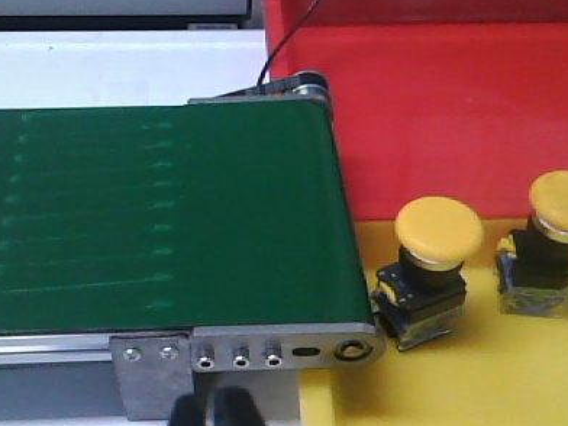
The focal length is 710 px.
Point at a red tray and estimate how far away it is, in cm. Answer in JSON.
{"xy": [477, 81], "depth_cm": 51.0}
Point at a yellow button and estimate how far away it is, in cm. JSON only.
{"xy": [441, 232], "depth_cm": 31.5}
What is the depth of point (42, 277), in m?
0.311
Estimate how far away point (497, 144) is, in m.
0.467
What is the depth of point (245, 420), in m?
0.101
